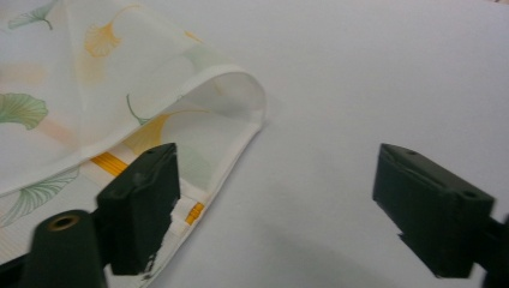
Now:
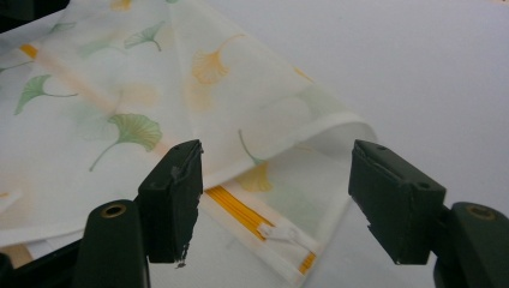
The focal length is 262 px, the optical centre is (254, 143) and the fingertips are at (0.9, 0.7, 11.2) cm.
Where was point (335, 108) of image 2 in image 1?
[217, 61]
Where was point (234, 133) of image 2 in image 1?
[122, 99]
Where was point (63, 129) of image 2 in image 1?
out of view
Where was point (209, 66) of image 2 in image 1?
[102, 39]
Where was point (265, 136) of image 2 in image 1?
[150, 95]
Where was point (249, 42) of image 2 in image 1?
[142, 11]
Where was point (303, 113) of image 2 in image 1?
[187, 69]
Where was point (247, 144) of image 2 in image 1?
[134, 107]
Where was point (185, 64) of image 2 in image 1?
[78, 39]
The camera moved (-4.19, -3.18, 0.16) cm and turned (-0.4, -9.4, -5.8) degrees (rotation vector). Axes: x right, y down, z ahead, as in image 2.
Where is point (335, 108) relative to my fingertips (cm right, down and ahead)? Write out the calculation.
In image 1: (217, 61)
Lens distortion: small
Corrected for the turn = (217, 61) rotated by (0.4, 9.4, 5.8) degrees = (269, 58)
Disparity in x = 269 - 335 = -66 px
Pixels from centre = 269 - 254 = 15 px
Depth = (focal length * move right - pixels from centre * move ahead) / disparity = (262 * (-4.19) - 15 * 0.16) / (-66) = (-1097.78 - 2.4) / (-66) = -1100.18 / (-66) = 16.7 cm
Right of the camera = (x - centre x) * depth / focal length = (335 - 254) * 16.7 / 262 = 5.2 cm
Down from the camera = (y - centre y) * depth / focal length = (108 - 143) * 16.7 / 262 = -2.2 cm
From the fingertips = (right, down, depth) - fingertips = (5.2, -2.2, 16.7) - (0.9, 0.7, 11.2) = (4.3, -2.9, 5.5) cm
Is that point where the fingertips would close? no
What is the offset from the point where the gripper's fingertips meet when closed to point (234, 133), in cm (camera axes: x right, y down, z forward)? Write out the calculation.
In image 1: (122, 99)
Lens distortion: small
Corrected for the turn = (122, 99) rotated by (0.4, 9.4, 5.8) degrees = (177, 90)
Disparity in x = 177 - 234 = -57 px
Pixels from centre = 177 - 254 = -77 px
Depth = (focal length * move right - pixels from centre * move ahead) / disparity = (262 * (-4.19) - (-77) * 0.16) / (-57) = (-1097.78 - (-12.32)) / (-57) = -1085.46 / (-57) = 19.0 cm
Right of the camera = (x - centre x) * depth / focal length = (234 - 254) * 19.0 / 262 = -1.5 cm
Down from the camera = (y - centre y) * depth / focal length = (133 - 143) * 19.0 / 262 = -0.7 cm
From the fingertips = (right, down, depth) - fingertips = (-1.5, -0.7, 19.0) - (0.9, 0.7, 11.2) = (-2.4, -1.4, 7.8) cm
Is that point where the fingertips would close? no
